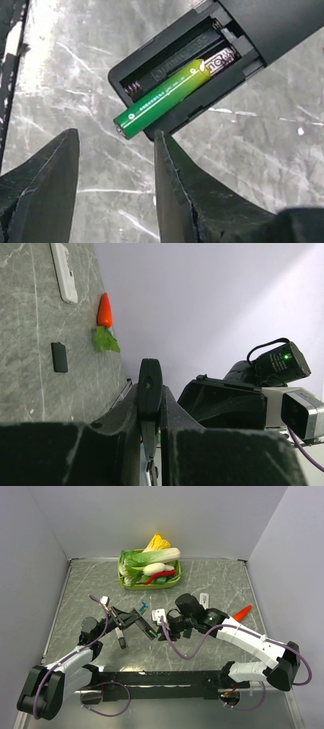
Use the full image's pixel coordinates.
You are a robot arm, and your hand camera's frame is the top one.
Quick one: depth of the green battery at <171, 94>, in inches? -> Depth: 6.3 in.
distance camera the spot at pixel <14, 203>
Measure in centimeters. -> The depth is 8.3 cm.
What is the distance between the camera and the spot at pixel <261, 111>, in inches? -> About 14.6 in from the camera.
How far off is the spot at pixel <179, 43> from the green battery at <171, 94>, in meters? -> Roughly 0.023 m.
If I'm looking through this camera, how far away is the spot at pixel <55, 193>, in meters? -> The spot at pixel <55, 193> sits about 0.109 m away.
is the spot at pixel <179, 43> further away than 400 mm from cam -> Nope
